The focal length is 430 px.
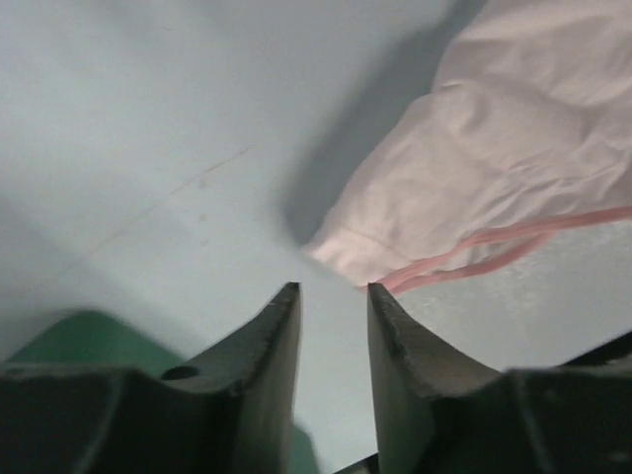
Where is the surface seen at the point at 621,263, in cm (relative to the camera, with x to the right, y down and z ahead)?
(22.5, 1.9, 29.9)

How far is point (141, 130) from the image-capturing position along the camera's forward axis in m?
0.187

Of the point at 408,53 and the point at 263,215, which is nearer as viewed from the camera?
the point at 408,53

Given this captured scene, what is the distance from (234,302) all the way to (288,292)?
130 mm

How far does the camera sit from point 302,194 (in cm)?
21.9

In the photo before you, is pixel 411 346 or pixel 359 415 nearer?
pixel 411 346

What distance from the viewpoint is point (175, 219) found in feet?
0.704

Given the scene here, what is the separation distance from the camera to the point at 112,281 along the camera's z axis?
22.9cm

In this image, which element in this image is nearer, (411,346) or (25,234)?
(411,346)

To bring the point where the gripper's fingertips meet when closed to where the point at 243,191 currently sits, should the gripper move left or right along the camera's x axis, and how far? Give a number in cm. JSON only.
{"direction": "left", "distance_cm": 4.2}

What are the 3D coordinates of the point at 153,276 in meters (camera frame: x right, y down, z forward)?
(-0.087, 0.021, 0.232)

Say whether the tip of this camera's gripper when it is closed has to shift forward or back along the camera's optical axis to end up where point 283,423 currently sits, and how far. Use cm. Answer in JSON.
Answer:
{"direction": "back", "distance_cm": 5.2}

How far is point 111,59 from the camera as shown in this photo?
0.169m

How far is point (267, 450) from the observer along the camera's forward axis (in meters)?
0.076

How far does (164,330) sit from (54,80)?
0.476 feet

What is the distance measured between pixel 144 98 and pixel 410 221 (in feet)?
0.446

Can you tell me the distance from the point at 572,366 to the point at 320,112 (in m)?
0.336

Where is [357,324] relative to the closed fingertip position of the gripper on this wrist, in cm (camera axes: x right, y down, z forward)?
(2.2, 3.9, 13.5)

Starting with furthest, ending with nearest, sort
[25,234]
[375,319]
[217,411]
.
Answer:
[25,234], [375,319], [217,411]

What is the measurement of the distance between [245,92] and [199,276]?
0.104 m

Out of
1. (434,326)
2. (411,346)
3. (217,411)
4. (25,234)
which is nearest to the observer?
(217,411)

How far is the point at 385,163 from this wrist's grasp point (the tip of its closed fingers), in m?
0.076

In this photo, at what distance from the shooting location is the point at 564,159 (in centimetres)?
22.3

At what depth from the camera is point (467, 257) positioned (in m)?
0.266

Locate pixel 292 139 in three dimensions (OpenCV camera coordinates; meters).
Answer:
(-0.011, -0.046, 0.201)

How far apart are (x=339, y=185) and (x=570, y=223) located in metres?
0.150

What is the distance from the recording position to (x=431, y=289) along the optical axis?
0.909 ft
